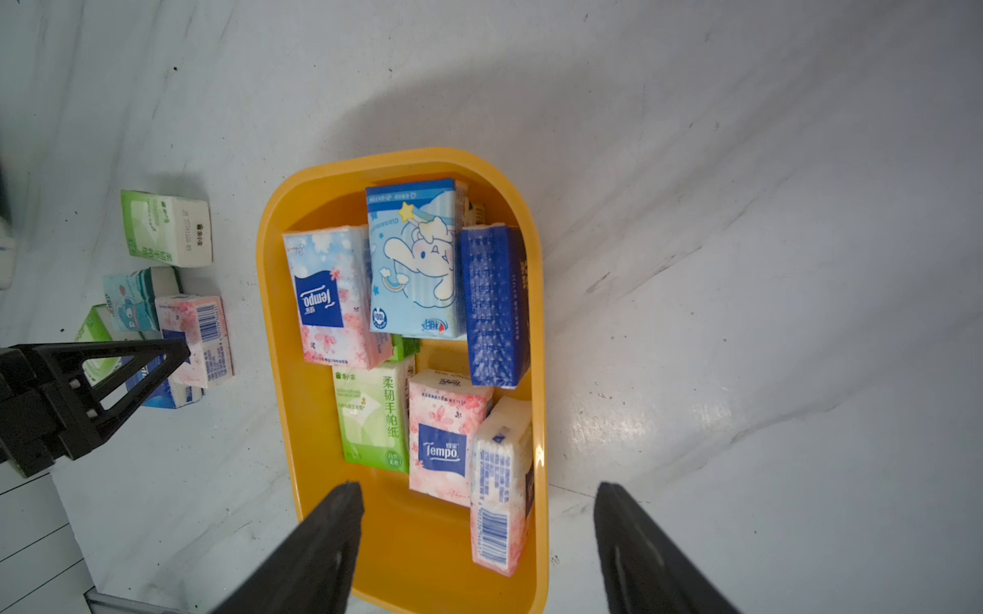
In top-left-origin pixel coordinates, would checking whether the y of the boxed green packet at (370, 391) exceeds the y of the cartoon elephant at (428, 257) return true? Answer in JSON.
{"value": "yes"}
Which side of the photo, top or bottom, should a crop start from so that the cartoon elephant disappears before the boxed green packet at (370, 391)? Answer in JSON.
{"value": "top"}
Sideways bump of the boxed green packet at (370, 391) with the gripper: trailing edge is right or left, camera view? Answer in JSON.
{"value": "right"}
